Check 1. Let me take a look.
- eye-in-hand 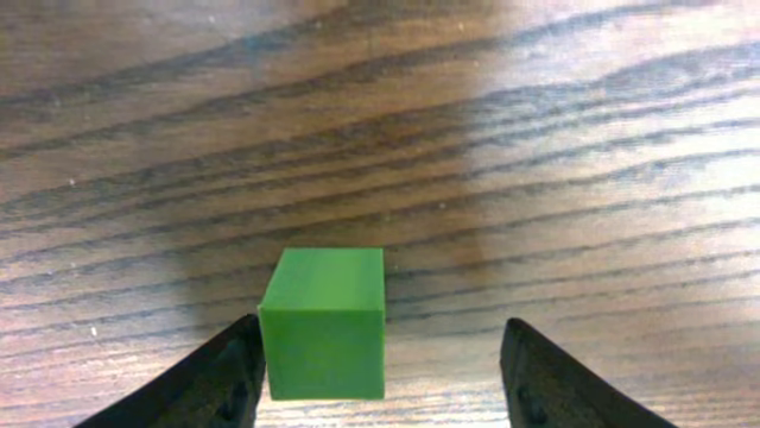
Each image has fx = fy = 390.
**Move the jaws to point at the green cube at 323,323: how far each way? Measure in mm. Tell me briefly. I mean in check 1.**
11 millimeters to the left and 18 millimeters up, then it's aligned.

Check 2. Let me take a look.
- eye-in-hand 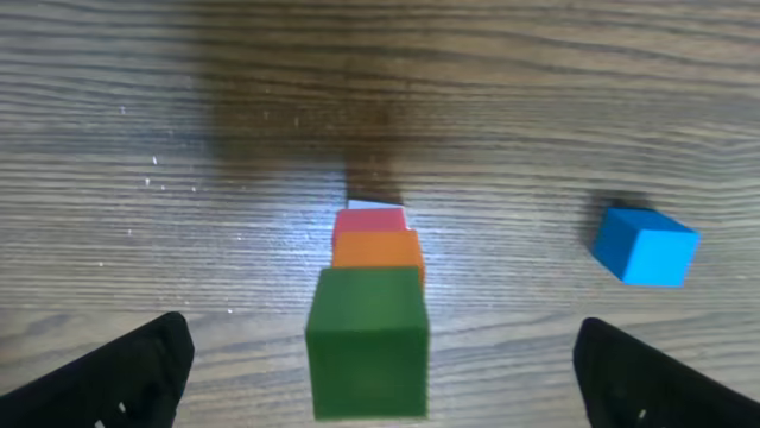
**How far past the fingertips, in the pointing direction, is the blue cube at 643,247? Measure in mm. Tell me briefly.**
66 millimeters in the pointing direction.

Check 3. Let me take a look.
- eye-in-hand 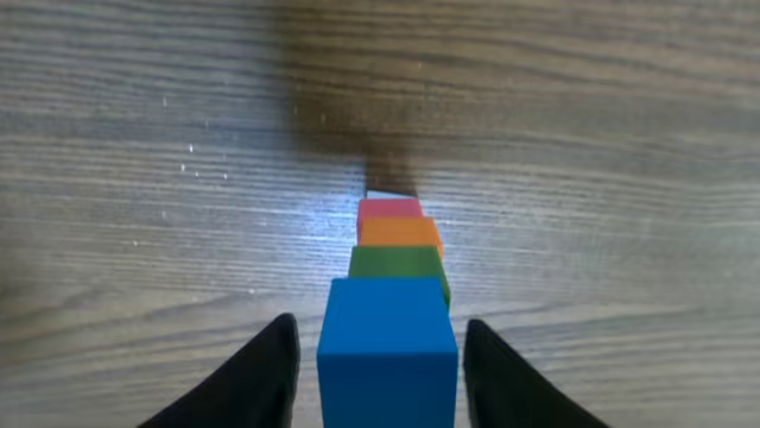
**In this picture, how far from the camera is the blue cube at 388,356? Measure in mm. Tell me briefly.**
Its depth is about 75 millimeters.

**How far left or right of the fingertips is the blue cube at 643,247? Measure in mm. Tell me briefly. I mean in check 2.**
109 millimeters to the right, approximately.

